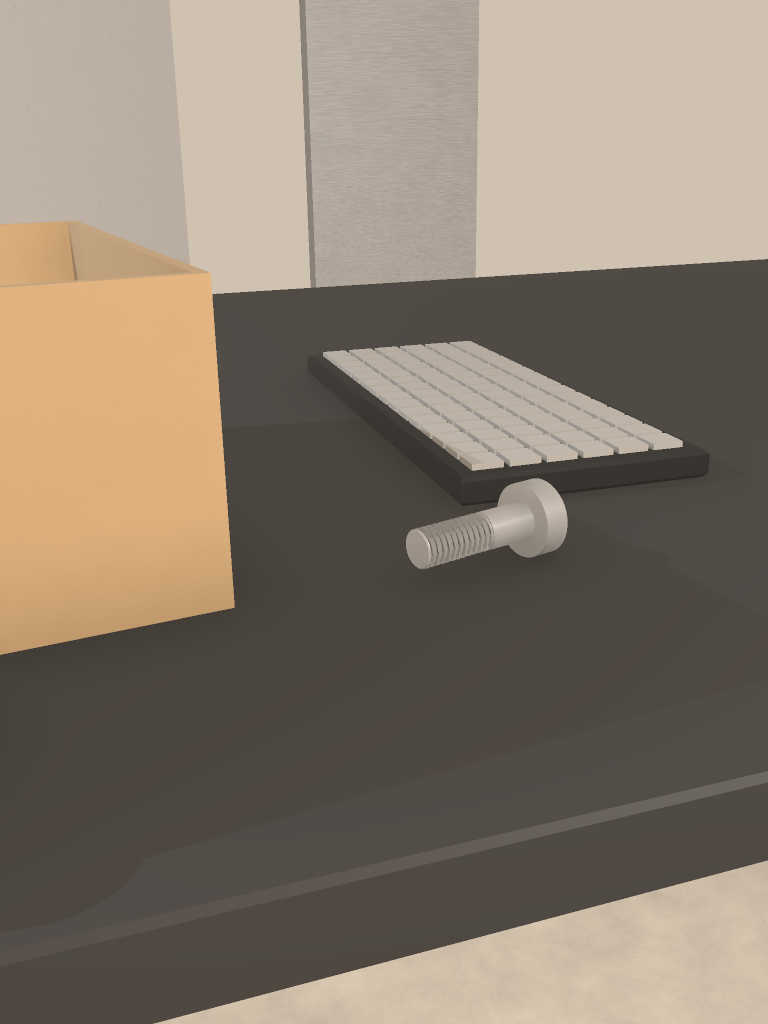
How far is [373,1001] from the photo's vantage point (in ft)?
3.562

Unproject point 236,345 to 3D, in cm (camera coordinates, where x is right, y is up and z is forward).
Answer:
(-12.0, 13.6, 85.4)

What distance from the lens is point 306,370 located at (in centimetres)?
76.0

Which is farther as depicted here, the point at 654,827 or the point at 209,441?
the point at 209,441

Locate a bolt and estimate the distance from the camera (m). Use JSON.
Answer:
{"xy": [511, 523], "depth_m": 0.405}

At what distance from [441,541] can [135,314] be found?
13.6 centimetres

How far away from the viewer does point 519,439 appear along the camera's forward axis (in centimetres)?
52.2

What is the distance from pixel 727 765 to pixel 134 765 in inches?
6.35

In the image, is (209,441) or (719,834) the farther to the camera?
(209,441)

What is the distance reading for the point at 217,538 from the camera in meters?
0.370

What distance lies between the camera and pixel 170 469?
0.355 metres

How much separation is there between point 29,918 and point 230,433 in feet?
1.299

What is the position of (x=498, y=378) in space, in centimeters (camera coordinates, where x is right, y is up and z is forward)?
(7.1, 8.3, 64.9)

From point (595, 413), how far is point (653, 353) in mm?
257

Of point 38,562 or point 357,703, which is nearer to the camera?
point 357,703

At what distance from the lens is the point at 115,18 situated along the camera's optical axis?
4.747 meters

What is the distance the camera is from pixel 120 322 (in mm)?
333

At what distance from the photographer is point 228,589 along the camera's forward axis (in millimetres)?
378
